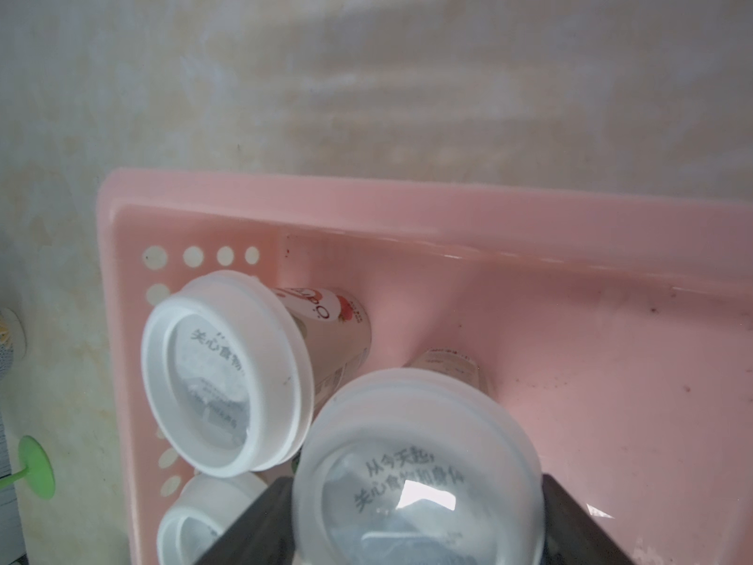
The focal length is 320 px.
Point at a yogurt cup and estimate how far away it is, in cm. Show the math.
Pixel: (249, 351)
Opposite edges: (231, 476), (266, 287)
Size in pixels = √((266 - 231)² + (476 - 287)²) = 192 px
Physical size ≈ 6.7 cm
Depth = focal length · physical size / size in pixels = 320 · 6.7 / 192 = 11.2 cm
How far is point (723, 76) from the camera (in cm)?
11.1
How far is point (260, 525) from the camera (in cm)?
7.3
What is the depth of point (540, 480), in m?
0.082
